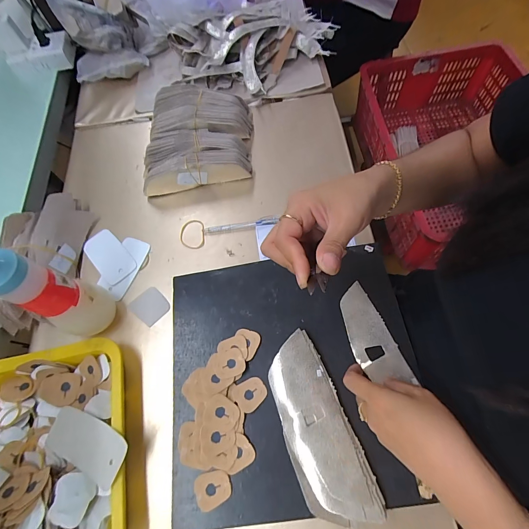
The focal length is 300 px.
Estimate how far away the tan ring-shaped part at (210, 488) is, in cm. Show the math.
Endpoints: (212, 470), (212, 510)
Actual size ≈ 4.4 cm
Apparent size = 510 - 470 = 40 px
Depth = focal length * actual size / apparent size = 300 * 4.4 / 40 = 33.0 cm
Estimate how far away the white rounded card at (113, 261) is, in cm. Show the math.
Endpoints: (94, 235), (123, 279)
Actual size ≈ 8.6 cm
Apparent size = sqrt((123 - 94)^2 + (279 - 235)^2) = 53 px
Depth = focal length * actual size / apparent size = 300 * 8.6 / 53 = 48.7 cm
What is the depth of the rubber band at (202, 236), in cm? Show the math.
Endpoints: (192, 219), (192, 249)
Actual size ≈ 4.9 cm
Apparent size = 249 - 219 = 30 px
Depth = focal length * actual size / apparent size = 300 * 4.9 / 30 = 49.0 cm
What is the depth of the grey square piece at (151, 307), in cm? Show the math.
Endpoints: (136, 317), (162, 294)
Actual size ≈ 5.2 cm
Apparent size = sqrt((162 - 136)^2 + (317 - 294)^2) = 35 px
Depth = focal length * actual size / apparent size = 300 * 5.2 / 35 = 44.6 cm
